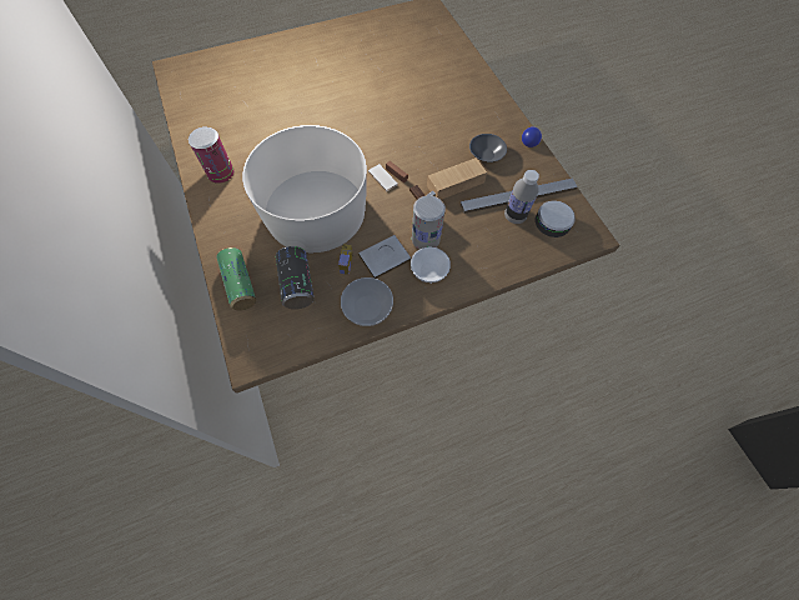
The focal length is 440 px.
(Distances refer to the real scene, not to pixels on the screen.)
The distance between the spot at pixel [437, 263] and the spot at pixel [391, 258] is 10.4 cm.
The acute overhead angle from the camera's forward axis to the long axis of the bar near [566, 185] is 74°.
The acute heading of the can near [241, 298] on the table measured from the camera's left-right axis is 67°.
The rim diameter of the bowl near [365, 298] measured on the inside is 10.6 cm.
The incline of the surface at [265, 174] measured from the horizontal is 85°.
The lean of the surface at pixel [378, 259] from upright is 83°.
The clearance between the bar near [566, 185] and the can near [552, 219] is 3.6 cm.
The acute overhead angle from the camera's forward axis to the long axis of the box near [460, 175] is 63°.
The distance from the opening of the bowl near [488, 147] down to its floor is 2.5 cm.
